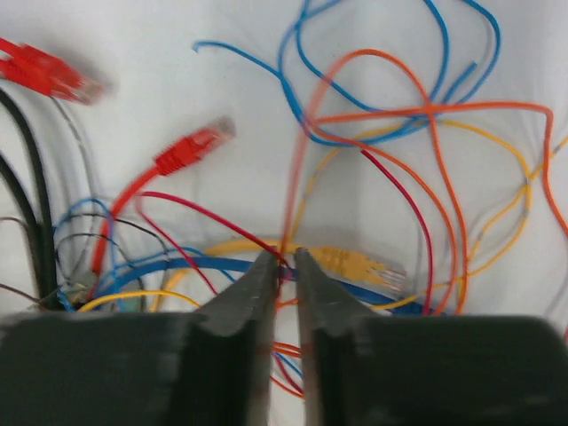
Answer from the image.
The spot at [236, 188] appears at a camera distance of 0.183 metres.
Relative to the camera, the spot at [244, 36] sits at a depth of 0.168 metres.
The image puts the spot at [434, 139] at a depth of 0.155 metres.
